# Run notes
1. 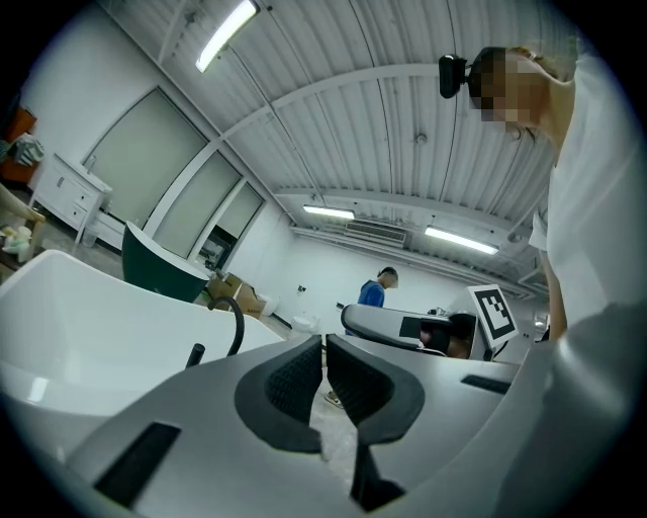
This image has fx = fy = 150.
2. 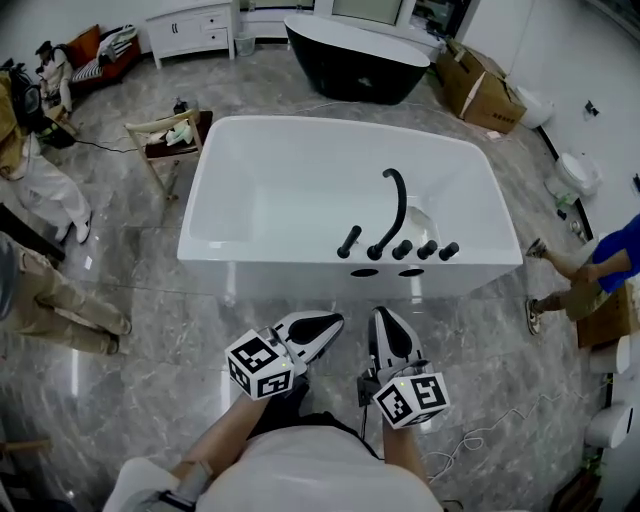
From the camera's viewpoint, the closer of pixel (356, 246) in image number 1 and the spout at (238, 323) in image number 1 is the spout at (238, 323) in image number 1.
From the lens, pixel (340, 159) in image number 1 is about 2.09 m away.
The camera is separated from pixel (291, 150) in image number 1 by 2.26 m.
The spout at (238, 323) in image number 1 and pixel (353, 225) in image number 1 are 3.11 m apart.
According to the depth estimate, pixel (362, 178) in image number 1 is 2.24 m from the camera.
